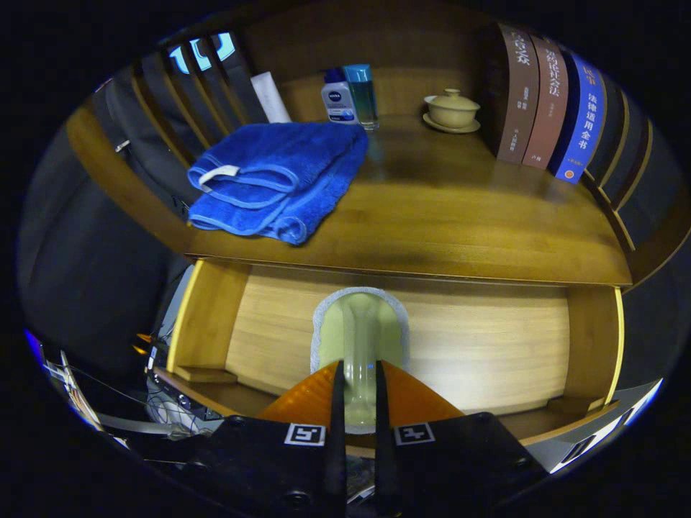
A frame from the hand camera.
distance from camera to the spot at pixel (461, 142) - 260 mm
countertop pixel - (471, 216)
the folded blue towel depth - 199 mm
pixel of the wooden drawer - (206, 316)
